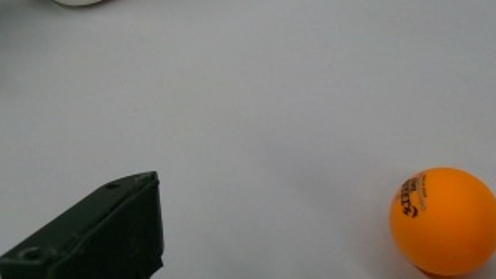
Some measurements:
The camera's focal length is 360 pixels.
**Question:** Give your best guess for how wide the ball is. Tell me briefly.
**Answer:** Approximately 0.038 metres.

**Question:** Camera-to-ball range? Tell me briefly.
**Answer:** The ball sits about 0.120 metres away.

